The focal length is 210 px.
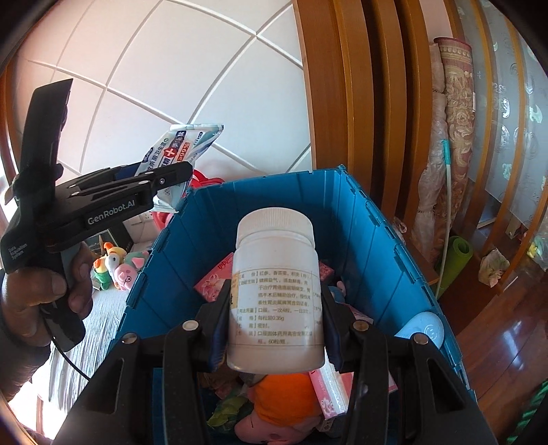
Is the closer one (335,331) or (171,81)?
(335,331)

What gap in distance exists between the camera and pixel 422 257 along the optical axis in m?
0.83

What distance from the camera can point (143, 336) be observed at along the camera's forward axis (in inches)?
9.16

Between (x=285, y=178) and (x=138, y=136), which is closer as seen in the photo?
(x=285, y=178)

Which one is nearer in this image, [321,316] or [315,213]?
[321,316]

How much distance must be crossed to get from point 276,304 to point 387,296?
26.0 cm

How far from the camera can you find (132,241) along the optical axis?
2.903 feet

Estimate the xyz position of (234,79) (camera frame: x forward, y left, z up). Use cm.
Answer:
(57.1, 13.4, 52.3)

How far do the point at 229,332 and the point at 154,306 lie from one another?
26.6cm

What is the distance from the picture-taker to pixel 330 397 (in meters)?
0.16

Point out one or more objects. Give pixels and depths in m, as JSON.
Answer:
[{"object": "blue bin", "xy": [370, 239], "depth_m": 0.335}, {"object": "white bottle", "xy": [277, 301], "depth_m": 0.081}]

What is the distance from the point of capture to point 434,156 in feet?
2.11

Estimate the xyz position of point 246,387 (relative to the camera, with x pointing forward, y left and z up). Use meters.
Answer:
(0.267, 0.044, -0.246)

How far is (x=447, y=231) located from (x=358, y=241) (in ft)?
2.64

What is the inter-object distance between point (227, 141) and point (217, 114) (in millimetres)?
111

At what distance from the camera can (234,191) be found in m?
0.53

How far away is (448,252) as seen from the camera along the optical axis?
847 mm

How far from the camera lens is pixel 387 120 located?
1.862 feet
